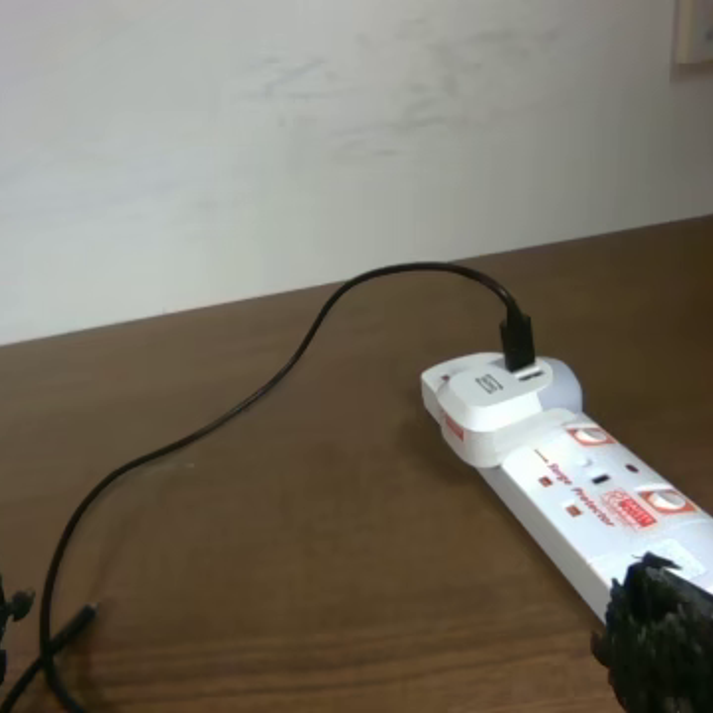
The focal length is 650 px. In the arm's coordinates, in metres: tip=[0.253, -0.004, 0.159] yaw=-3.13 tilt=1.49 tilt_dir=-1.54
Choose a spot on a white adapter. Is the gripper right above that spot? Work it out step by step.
White adapter: pixel (605, 513)
Going straight down, the gripper lands: below the picture
Error right in the picture: about 0.102 m
Error up in the picture: about 0.150 m
Picture right, in the arm's axes = (cos(yaw), sin(yaw)) = (cos(-3.13), sin(-3.13)) = (-1.000, -0.012)
Picture up, in the arm's axes = (-sin(yaw), cos(yaw)) = (0.012, -1.000)
Move = error right * picture right + error up * picture up = 0.102 * (-1.000, -0.012) + 0.150 * (0.012, -1.000) = (-0.100, -0.151) m
New position = tip + move = (0.253, -0.004) + (-0.100, -0.151) = (0.153, -0.155) m
Length of the move = sqrt((-0.100)^2 + (-0.151)^2) = 0.181 m
Lined up (within 0.02 m)? 0.181 >= 0.02, so no
